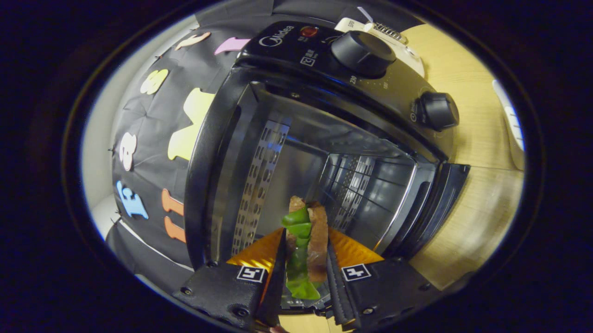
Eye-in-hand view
What is the true 3D distance from the point at (405,134) to the point at (274,258)?
12.4 cm
Relative to the camera, is the point at (314,262) farther off than the point at (405,134)?
Yes
Next, the distance between the point at (248,268) and the point at (314,262).
5.3 cm
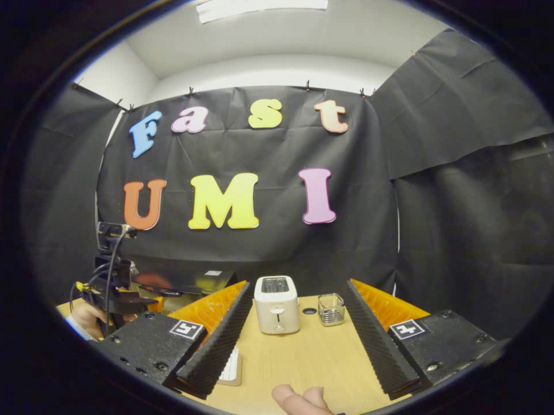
What is the true 3D distance from the point at (340,85) to the point at (392,112)?
50.3 cm
Next, the distance between the point at (207,145) and the point at (367,207).
94.8 cm
